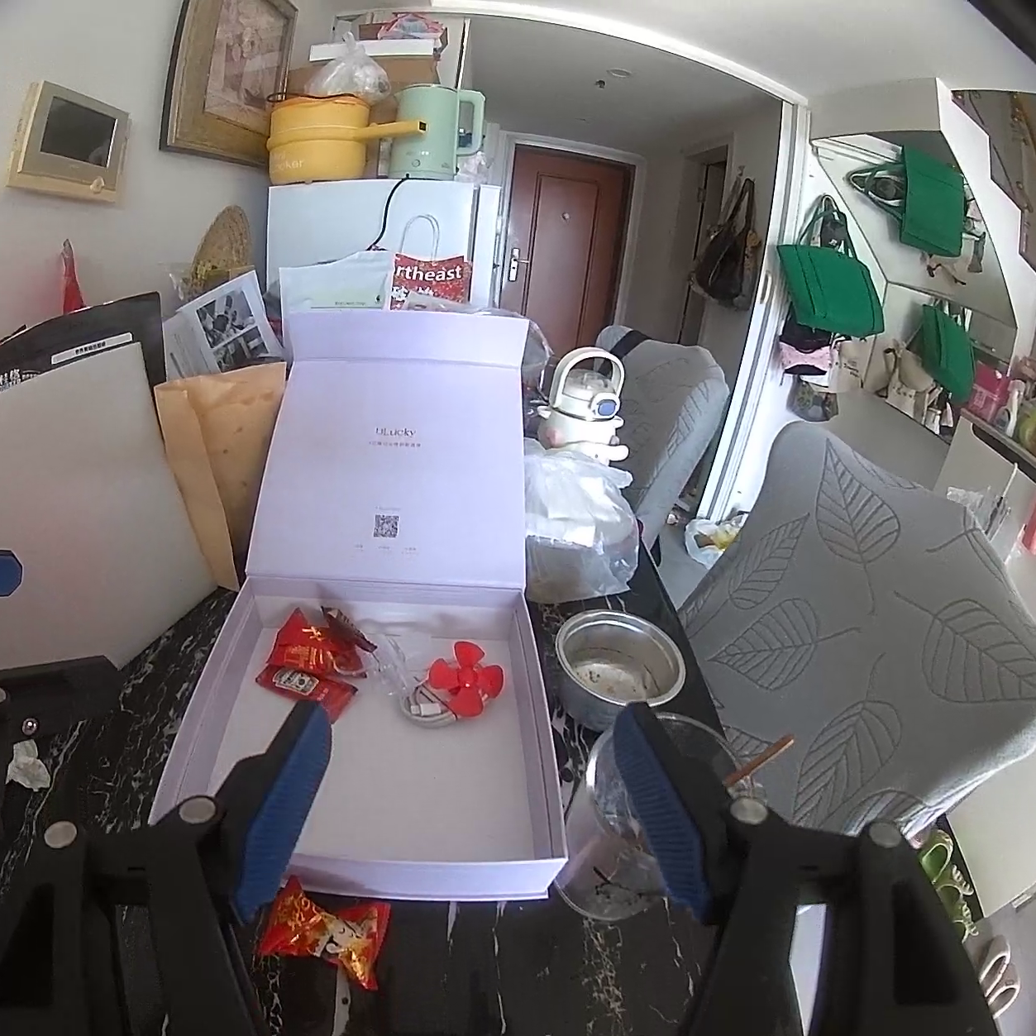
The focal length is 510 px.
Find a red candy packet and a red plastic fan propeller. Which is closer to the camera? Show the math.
Red candy packet: pixel (347, 938), depth ≈ 20.2 cm
Red plastic fan propeller: pixel (471, 680), depth ≈ 35.7 cm
Compare the depths: 20.2 < 35.7
Answer: red candy packet
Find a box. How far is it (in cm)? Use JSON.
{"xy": [393, 487], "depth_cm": 41.5}
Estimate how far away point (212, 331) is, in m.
0.607
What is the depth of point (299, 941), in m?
0.197
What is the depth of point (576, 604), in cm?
48.2
